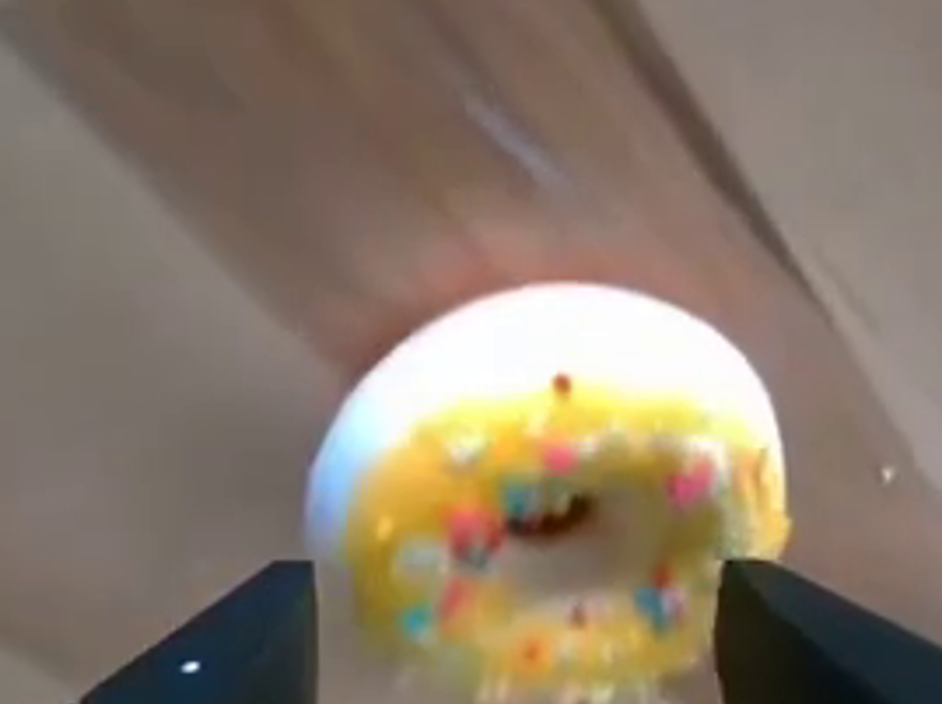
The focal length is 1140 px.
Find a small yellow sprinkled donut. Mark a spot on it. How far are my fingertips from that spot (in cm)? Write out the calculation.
Where the fingertips would meet: pixel (540, 606), depth ≈ 10.9 cm
Small yellow sprinkled donut: pixel (544, 478), depth ≈ 11.5 cm
Ahead = object depth - fingertip depth = 11.5 - 10.9 = 0.6 cm
Right of the fingertips ≈ 0.1 cm
Down from the fingertips ≈ -1.2 cm
Total distance = √(ahead² + right² + down²) = √(0.6² + 0.1² + (-1.2)²) = 1.3 cm
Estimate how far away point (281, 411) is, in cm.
12.7
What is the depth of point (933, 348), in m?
0.136
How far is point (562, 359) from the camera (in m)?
0.113
